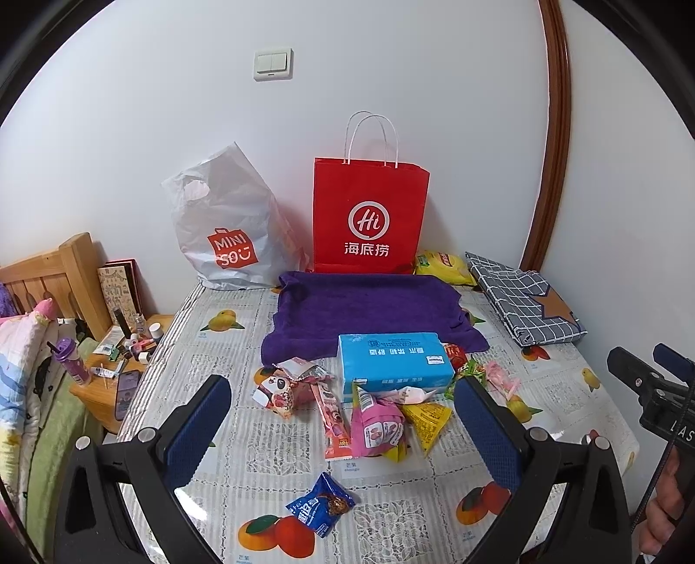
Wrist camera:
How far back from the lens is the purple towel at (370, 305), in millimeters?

It's 548 mm away.

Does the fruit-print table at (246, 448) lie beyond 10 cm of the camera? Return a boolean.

true

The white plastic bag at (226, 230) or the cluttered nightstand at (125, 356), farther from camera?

The farther one is the cluttered nightstand.

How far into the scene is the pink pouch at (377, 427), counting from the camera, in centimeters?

Around 26 cm.

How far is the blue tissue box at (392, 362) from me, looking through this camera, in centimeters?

Depth: 35 cm.

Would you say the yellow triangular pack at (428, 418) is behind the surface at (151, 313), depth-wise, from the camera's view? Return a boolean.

false

